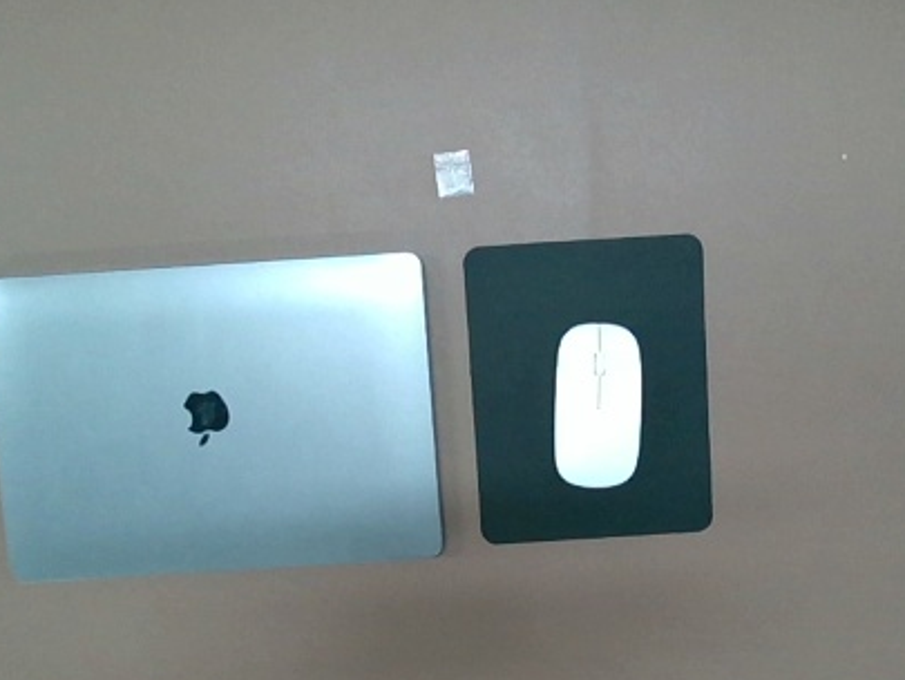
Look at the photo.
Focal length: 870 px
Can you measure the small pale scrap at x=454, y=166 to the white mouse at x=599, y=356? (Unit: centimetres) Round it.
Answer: 16 centimetres
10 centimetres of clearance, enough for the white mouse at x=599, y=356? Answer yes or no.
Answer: yes
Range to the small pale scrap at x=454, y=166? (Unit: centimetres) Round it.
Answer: 58 centimetres
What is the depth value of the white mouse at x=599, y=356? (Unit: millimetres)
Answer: 599 millimetres
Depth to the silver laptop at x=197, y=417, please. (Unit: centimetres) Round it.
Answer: 59 centimetres
